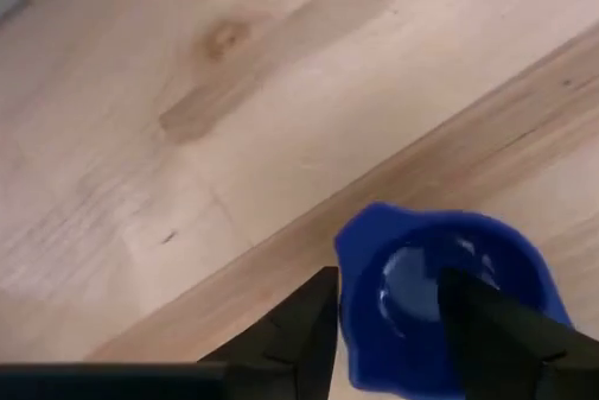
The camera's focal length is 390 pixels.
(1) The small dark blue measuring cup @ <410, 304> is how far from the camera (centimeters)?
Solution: Approximately 10.8 centimeters.
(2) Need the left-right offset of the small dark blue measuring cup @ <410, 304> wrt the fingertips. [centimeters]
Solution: Right 0.6 centimeters.
